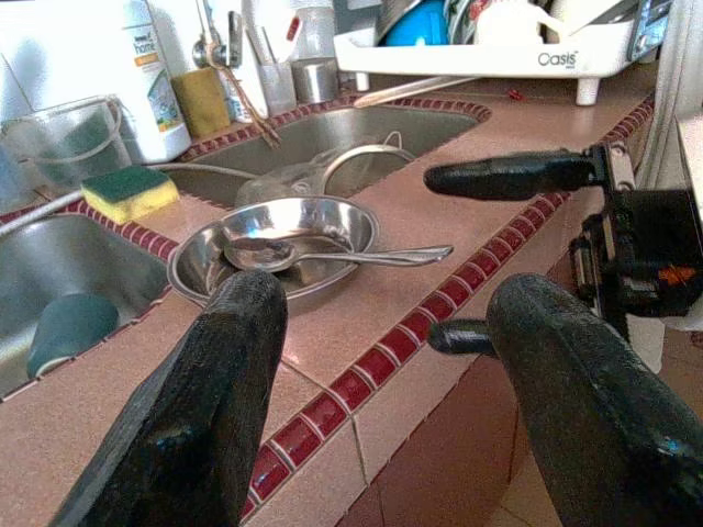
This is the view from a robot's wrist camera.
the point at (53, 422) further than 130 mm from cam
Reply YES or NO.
YES.
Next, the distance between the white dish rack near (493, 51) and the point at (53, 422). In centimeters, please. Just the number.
62.7
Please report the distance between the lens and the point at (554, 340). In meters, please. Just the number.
0.077
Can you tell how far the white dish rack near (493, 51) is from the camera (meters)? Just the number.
0.599
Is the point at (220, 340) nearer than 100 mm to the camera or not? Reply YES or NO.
YES.
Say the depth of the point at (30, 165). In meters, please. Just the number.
0.509
